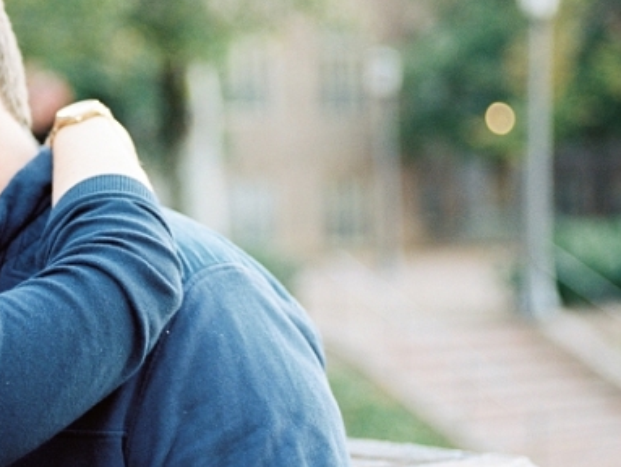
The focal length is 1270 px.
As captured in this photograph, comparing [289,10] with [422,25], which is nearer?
[289,10]

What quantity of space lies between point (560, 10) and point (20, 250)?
105ft

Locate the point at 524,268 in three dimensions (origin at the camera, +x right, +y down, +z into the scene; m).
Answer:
(3.49, 0.56, 21.31)

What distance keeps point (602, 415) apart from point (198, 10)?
7924 millimetres

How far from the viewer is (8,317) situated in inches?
63.6

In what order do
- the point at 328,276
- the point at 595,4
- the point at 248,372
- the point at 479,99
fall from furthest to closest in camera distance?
the point at 479,99
the point at 595,4
the point at 328,276
the point at 248,372

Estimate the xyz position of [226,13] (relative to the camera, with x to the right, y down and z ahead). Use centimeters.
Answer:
(-123, -321, 1840)

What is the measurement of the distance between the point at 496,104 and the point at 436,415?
2264cm

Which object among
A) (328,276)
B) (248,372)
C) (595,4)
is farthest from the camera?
(595,4)

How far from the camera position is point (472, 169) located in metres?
44.1

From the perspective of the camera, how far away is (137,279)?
170 cm

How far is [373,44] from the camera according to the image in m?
41.0

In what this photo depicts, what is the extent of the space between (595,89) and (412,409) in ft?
63.9

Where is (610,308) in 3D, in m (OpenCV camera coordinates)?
(4.94, 1.24, 21.63)

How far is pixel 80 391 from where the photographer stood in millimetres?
1640

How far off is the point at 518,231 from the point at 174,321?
131ft

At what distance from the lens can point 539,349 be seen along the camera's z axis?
65.0ft

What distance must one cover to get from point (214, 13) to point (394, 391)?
584 cm

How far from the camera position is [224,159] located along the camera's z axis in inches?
1522

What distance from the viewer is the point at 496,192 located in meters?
44.5

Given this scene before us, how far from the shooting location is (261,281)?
194 cm

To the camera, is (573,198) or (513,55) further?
(573,198)
